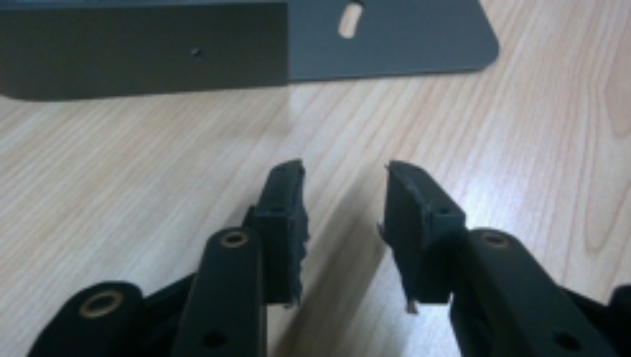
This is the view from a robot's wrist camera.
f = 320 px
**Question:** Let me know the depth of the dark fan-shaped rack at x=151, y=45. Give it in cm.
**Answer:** roughly 10.7 centimeters

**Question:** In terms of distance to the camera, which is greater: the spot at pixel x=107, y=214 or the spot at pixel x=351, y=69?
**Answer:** the spot at pixel x=351, y=69

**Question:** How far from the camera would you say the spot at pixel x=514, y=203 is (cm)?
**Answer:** roughly 12.2 centimeters

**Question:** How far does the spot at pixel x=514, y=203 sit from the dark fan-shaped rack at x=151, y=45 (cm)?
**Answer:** roughly 14.2 centimeters

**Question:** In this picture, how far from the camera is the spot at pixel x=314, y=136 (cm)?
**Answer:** roughly 12.7 centimeters

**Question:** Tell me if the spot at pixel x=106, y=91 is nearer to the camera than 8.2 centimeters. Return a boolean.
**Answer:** false

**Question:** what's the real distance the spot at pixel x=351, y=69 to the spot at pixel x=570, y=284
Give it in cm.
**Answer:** roughly 11.5 centimeters

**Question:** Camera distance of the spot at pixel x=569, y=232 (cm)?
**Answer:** roughly 11.9 centimeters

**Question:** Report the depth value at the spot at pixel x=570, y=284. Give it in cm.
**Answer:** roughly 11.1 centimeters

